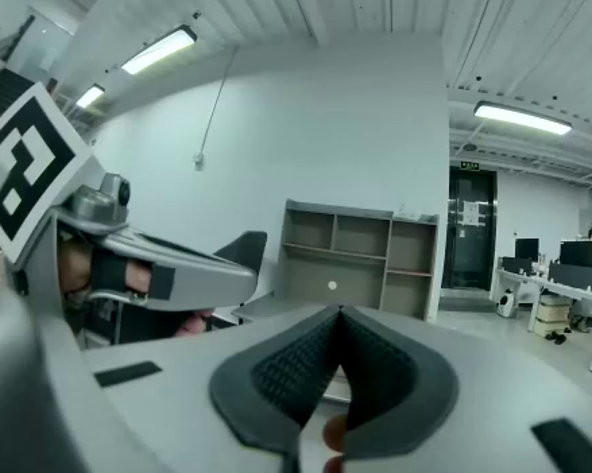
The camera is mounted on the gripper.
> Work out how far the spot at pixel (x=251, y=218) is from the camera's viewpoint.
147.5 cm
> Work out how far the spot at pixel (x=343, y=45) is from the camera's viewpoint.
119.9 cm
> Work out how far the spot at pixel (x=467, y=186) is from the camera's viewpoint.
292.0 cm
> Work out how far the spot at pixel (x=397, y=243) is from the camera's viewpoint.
108.7 cm
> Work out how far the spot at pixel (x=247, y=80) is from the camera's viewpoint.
154.5 cm
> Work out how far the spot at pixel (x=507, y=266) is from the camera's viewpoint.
223.1 cm
